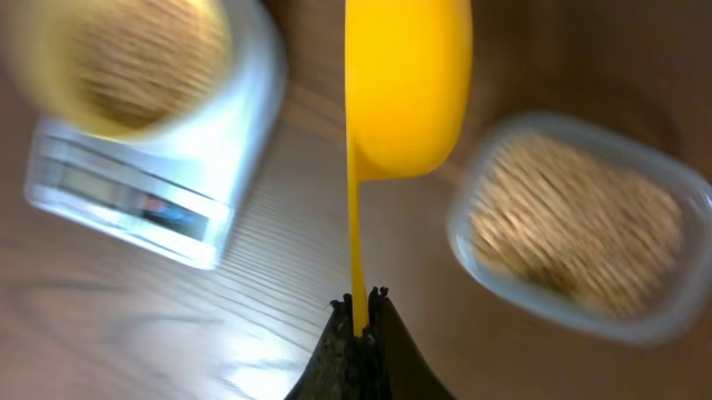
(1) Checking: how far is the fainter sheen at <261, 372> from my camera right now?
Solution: about 31.5cm
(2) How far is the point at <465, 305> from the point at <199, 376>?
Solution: about 24.1cm
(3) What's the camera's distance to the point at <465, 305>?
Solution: about 30.6cm
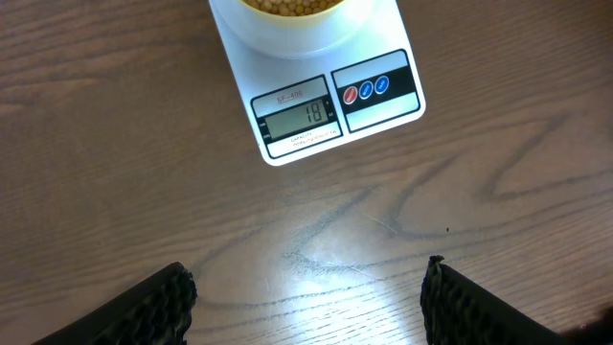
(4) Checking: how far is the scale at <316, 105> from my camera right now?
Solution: about 27.0cm
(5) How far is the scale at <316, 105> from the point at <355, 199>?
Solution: about 9.4cm
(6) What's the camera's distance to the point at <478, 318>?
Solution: about 6.9cm
